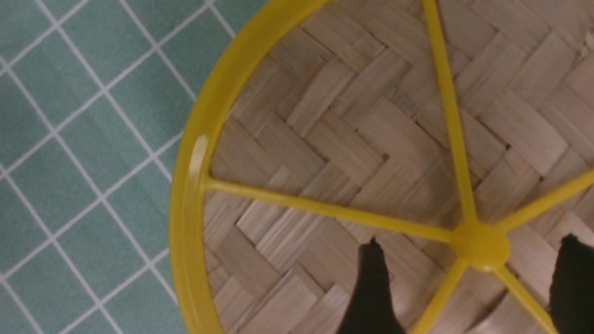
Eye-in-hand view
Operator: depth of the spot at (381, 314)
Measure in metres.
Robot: Looks like 0.085 m.
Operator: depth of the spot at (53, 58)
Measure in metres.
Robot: Looks like 0.260 m.
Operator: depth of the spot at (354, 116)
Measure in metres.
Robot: Looks like 0.204 m.
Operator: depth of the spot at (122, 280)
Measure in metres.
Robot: Looks like 0.253 m.
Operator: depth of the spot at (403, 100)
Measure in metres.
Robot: Looks like 0.201 m.
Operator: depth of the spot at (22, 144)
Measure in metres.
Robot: Looks like 0.259 m.
